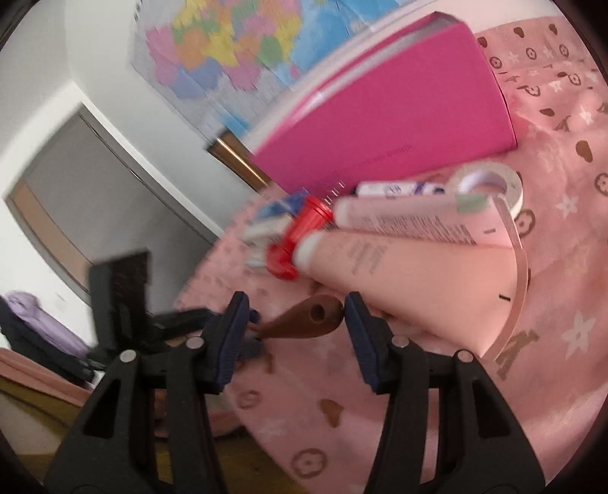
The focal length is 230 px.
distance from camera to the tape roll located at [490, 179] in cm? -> 11.8 centimeters
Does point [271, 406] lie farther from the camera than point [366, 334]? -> Yep
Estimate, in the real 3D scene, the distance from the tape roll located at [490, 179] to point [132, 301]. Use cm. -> 30.3 centimeters
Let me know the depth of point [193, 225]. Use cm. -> 146.2 centimeters
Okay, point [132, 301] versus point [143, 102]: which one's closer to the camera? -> Point [132, 301]
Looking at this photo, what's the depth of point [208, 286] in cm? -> 41.2 centimeters
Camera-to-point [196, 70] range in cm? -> 51.2 centimeters
